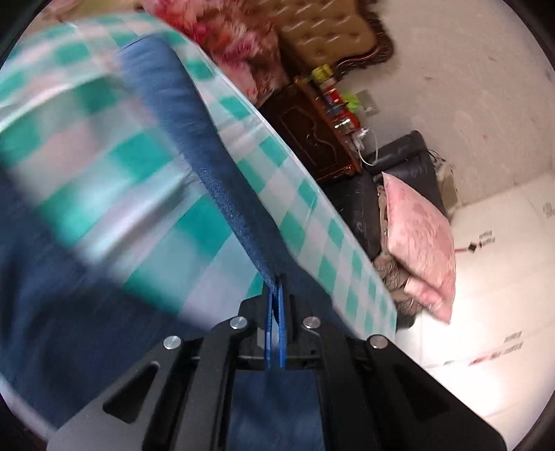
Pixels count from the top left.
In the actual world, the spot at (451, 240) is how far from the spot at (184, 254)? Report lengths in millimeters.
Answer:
about 1224 millimeters
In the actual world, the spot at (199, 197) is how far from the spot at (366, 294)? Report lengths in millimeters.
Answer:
about 507 millimeters
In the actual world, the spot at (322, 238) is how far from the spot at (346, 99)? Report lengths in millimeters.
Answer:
about 1071 millimeters
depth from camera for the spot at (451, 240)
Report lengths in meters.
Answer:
about 0.871 meters
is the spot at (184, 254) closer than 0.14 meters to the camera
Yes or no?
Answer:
no
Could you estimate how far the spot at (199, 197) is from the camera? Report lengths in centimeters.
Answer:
about 26.0 centimeters
